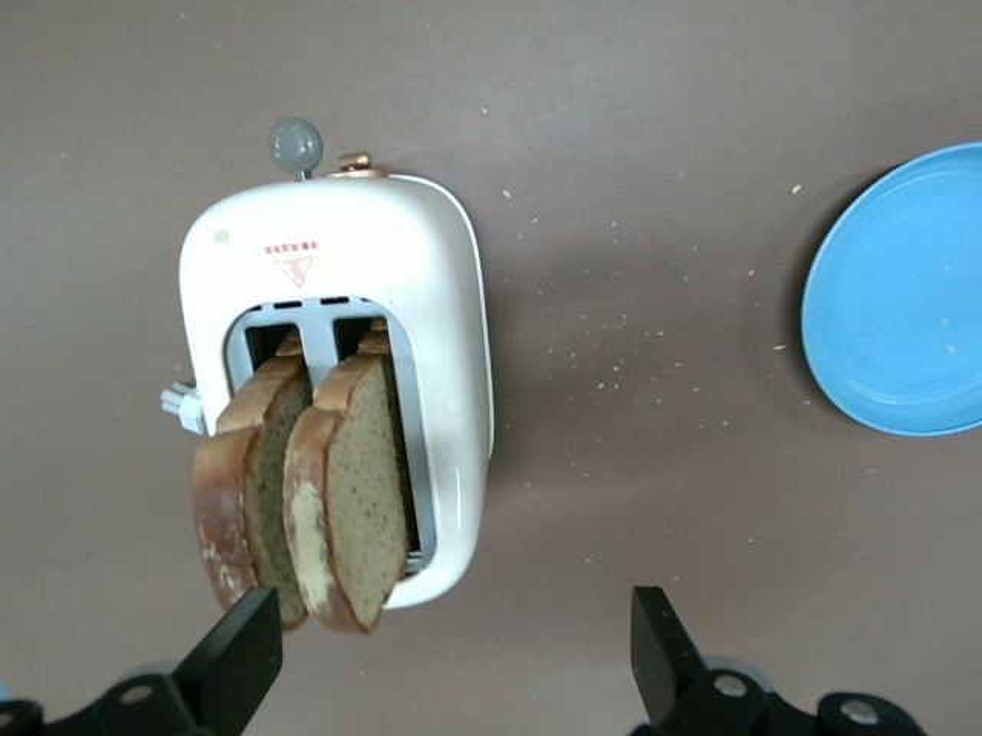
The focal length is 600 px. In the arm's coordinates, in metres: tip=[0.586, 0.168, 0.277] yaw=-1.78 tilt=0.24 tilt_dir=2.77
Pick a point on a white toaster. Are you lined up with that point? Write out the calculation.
White toaster: at (445, 307)
Where the gripper would land: (496, 335)
Offset right in the picture ≈ -0.017 m
Offset up in the picture ≈ 0.054 m
Picture right, in the arm's axes = (cos(yaw), sin(yaw)) = (cos(-1.78), sin(-1.78)) = (-0.208, -0.978)
Picture up, in the arm's axes = (-sin(yaw), cos(yaw)) = (0.978, -0.208)
Move = offset right × picture right + offset up × picture up = -0.017 × (-0.208, -0.978) + 0.054 × (0.978, -0.208) = (0.056, 0.005) m
Goal = tip + move = (0.586, 0.168) + (0.056, 0.005) = (0.642, 0.173) m
Length of the move = √(0.056² + 0.005²) = 0.056 m
Lined up (within 0.02 m)? 0.056 ≥ 0.02, so no
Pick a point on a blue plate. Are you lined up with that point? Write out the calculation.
Blue plate: at (906, 292)
Where the gripper would land: (496, 335)
Offset right in the picture ≈ 0.288 m
Offset up in the picture ≈ 0.029 m
Picture right, in the arm's axes = (cos(yaw), sin(yaw)) = (cos(-1.78), sin(-1.78)) = (-0.208, -0.978)
Picture up, in the arm's axes = (-sin(yaw), cos(yaw)) = (0.978, -0.208)
Move = offset right × picture right + offset up × picture up = 0.288 × (-0.208, -0.978) + 0.029 × (0.978, -0.208) = (-0.032, -0.288) m
Goal = tip + move = (0.586, 0.168) + (-0.032, -0.288) = (0.554, -0.120) m
Length of the move = √((-0.032)² + (-0.288)²) = 0.290 m
Lined up (within 0.02 m)? 0.290 ≥ 0.02, so no
